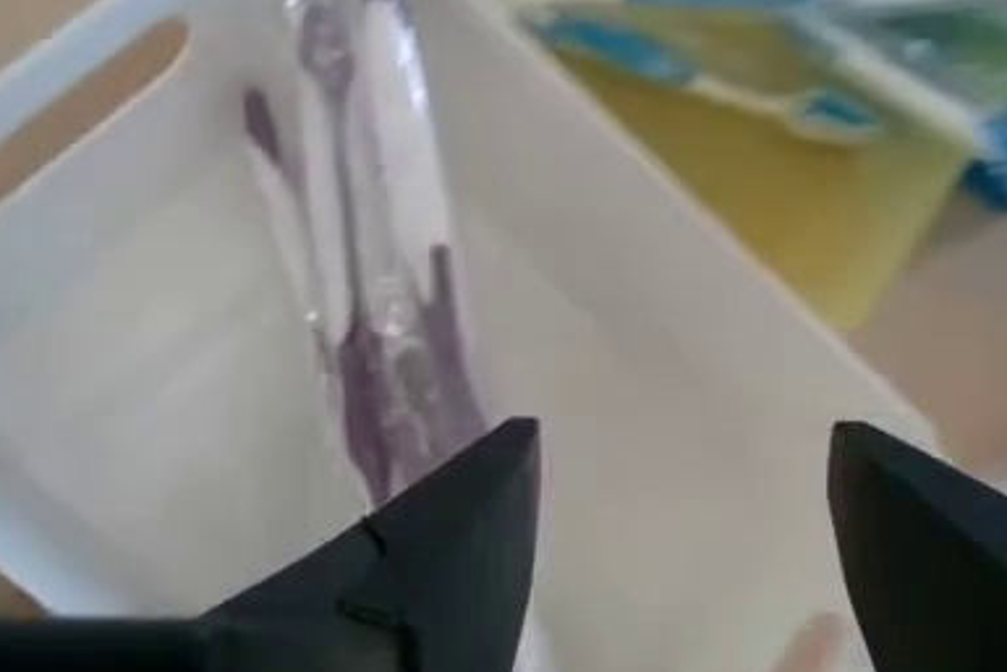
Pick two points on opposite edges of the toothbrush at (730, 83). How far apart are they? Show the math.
Physical size ~ 12.1 cm
Edges: (521, 14), (876, 132)
Size in the image = sqrt((876 - 521)**2 + (132 - 14)**2) = 374 px
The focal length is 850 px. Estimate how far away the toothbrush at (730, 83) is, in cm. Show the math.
Depth = focal length * physical size / size in the image = 850 * 12.1 / 374 = 27.5 cm
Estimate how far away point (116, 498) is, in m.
0.200
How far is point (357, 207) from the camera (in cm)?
17.4
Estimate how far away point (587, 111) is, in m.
0.178
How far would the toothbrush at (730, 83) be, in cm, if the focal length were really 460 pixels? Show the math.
Depth = focal length * physical size / size in the image = 460 * 12.1 / 374 = 14.9 cm
